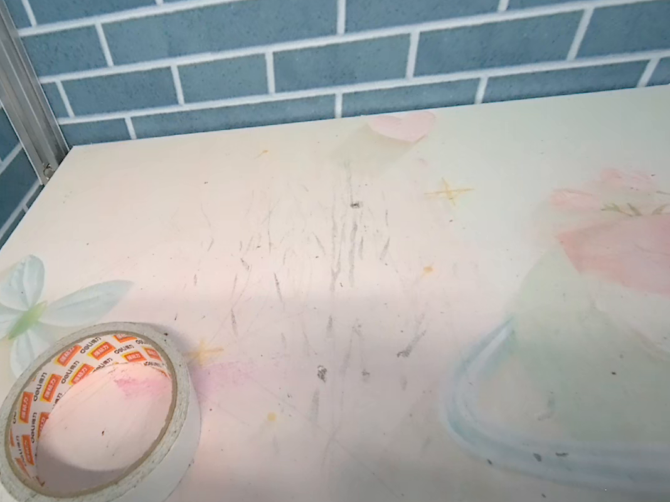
Input: Which one is more in the foreground, the surface at (283, 239) or the surface at (293, 104)?
Output: the surface at (283, 239)
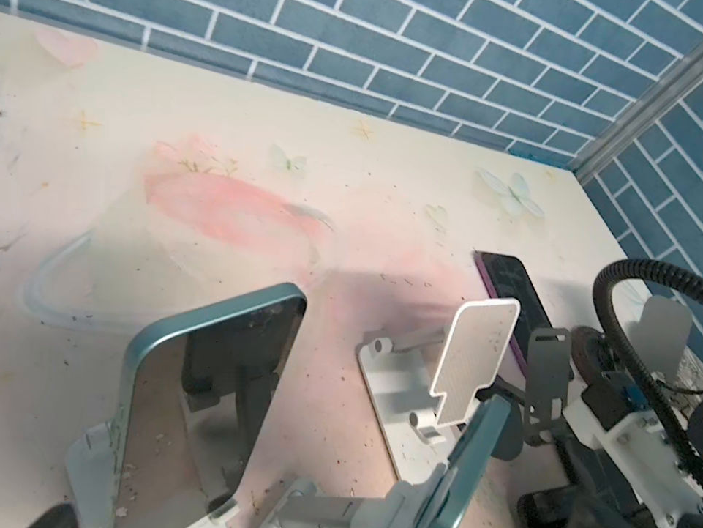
Input: Which one is more in the foreground, the surface at (538, 339) or the surface at (437, 34)?
Output: the surface at (538, 339)
